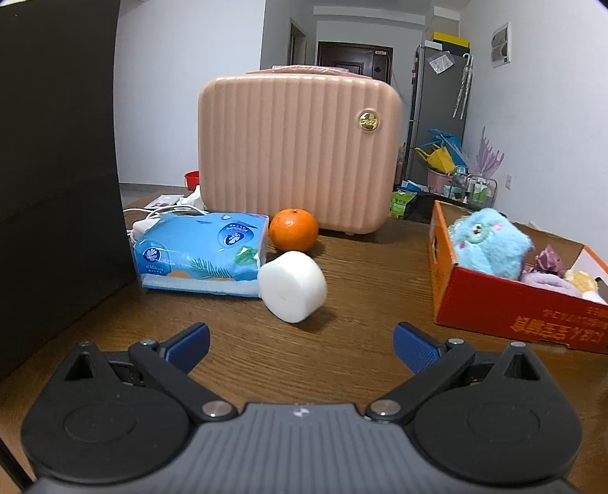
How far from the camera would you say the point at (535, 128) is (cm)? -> 113 cm.
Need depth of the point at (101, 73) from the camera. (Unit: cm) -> 18 cm.
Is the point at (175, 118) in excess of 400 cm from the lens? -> No.
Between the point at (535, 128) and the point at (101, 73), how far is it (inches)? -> 72 in.
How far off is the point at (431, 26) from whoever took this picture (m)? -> 2.58 m.
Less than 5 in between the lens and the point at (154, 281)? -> No.
